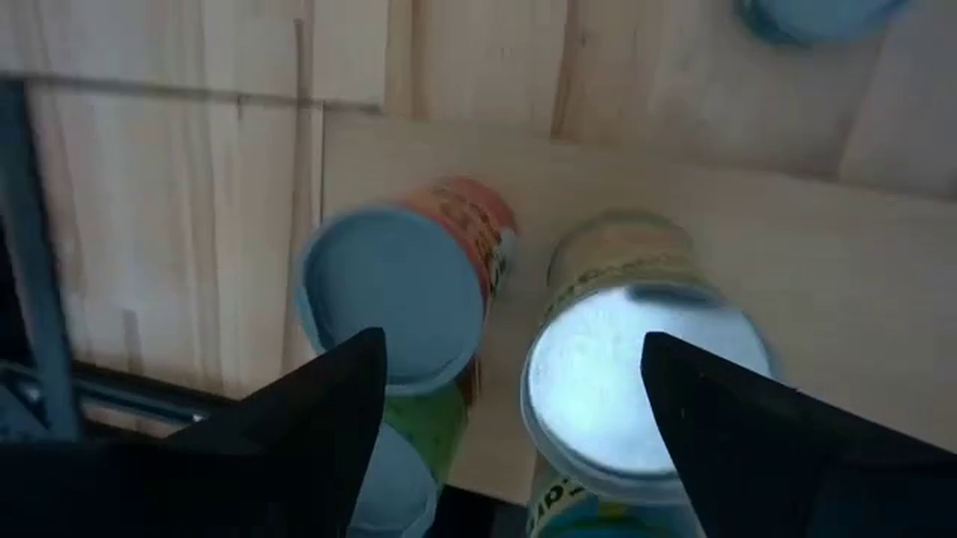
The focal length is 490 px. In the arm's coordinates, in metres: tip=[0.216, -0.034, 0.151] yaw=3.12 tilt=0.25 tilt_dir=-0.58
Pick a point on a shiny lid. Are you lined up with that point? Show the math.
Shiny lid: at (592, 377)
Spot straight below the gripper: (539, 321)
Offset right in the picture ≈ 0.015 m
Offset up in the picture ≈ -0.016 m
Picture right, in the arm's axes = (cos(yaw), sin(yaw)) = (cos(3.12), sin(3.12)) = (-1.000, 0.022)
Picture up, in the arm's axes = (-sin(yaw), cos(yaw)) = (-0.022, -1.000)
Move = offset right × picture right + offset up × picture up = 0.015 × (-1.000, 0.022) + (-0.016) × (-0.022, -1.000) = (-0.015, 0.016) m
New position = tip + move = (0.216, -0.034) + (-0.015, 0.016) = (0.201, -0.018) m
Distance to move = √((-0.015)² + 0.016²) = 0.022 m
Lined up (within 0.02 m)? 0.022 ≥ 0.02, so no
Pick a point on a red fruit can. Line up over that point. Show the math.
Red fruit can: at (397, 301)
Spot straight below the gripper: (539, 321)
Offset right in the picture ≈ -0.048 m
Offset up in the picture ≈ -0.001 m
Picture right, in the arm's axes = (cos(yaw), sin(yaw)) = (cos(3.12), sin(3.12)) = (-1.000, 0.022)
Picture up, in the arm's axes = (-sin(yaw), cos(yaw)) = (-0.022, -1.000)
Move = offset right × picture right + offset up × picture up = -0.048 × (-1.000, 0.022) + (-0.001) × (-0.022, -1.000) = (0.048, 0.000) m
New position = tip + move = (0.216, -0.034) + (0.048, 0.000) = (0.264, -0.034) m
Distance to move = √(0.048² + 0.000²) = 0.048 m
Lined up before moving (within 0.02 m)? 0.048 ≥ 0.02, so no
